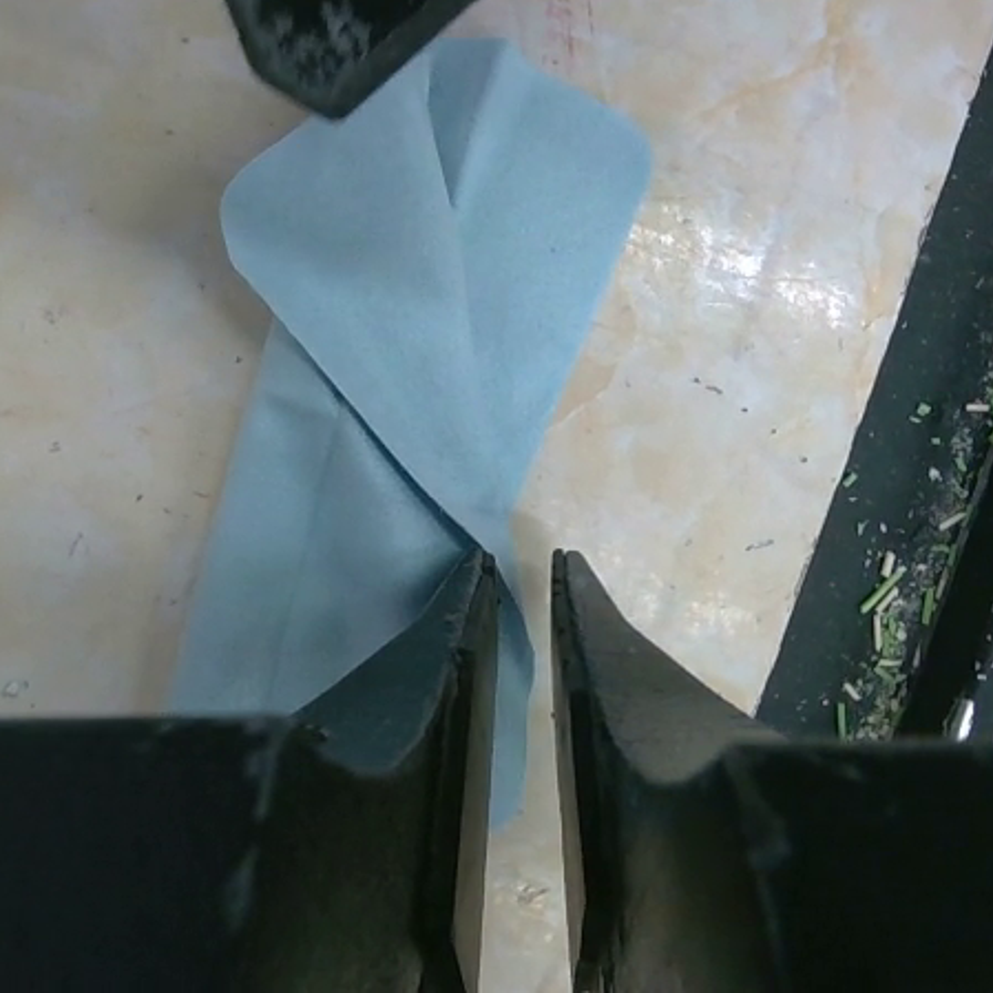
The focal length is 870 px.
Input: how far ahead along the gripper direction is the light-blue cloth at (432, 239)
Give it in cm.
Output: 4.4
Input: Does the light-blue cloth appear on the right-hand side relative to the gripper? Write 1 for yes and 0 for no.
Output: 0
